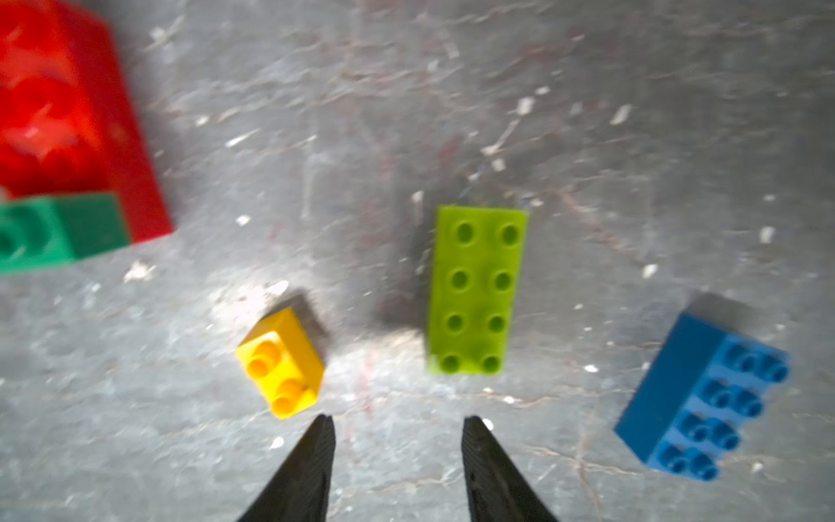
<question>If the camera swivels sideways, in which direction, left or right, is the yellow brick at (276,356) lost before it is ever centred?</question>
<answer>Right</answer>
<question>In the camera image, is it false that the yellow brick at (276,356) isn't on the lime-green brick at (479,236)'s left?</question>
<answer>Yes</answer>
